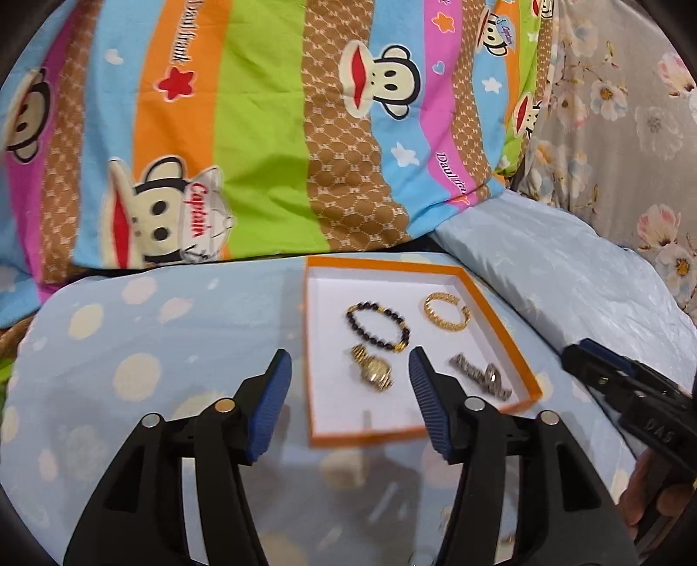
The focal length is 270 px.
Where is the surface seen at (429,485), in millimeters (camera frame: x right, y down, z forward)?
(58, 144, 144)

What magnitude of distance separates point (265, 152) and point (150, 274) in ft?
0.78

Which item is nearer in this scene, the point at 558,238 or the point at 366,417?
the point at 366,417

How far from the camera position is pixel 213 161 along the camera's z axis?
324 millimetres

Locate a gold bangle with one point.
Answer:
(446, 311)

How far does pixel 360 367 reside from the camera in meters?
0.23

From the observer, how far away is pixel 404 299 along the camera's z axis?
1.014ft

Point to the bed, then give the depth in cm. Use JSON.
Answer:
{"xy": [131, 331], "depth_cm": 19.7}

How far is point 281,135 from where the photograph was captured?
36.0 cm

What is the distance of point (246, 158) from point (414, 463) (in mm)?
414

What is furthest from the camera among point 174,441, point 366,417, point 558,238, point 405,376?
point 558,238

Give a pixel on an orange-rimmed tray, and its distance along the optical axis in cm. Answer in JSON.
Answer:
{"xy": [496, 324], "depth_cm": 26.4}

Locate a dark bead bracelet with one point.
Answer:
(378, 325)

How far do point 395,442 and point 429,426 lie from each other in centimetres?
11.0

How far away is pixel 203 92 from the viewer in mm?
290

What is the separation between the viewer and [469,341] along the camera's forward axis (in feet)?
0.89

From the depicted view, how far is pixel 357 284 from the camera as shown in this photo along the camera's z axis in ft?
1.04

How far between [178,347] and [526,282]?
0.44 metres

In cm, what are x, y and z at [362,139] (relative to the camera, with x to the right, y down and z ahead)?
(2.6, -25.4, 43.0)

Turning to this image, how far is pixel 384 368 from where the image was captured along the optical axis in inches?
8.48

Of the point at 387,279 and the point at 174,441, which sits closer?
the point at 174,441

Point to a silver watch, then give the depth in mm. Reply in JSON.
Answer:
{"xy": [484, 378], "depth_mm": 219}

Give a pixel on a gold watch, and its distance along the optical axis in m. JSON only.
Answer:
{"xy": [374, 369], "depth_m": 0.213}
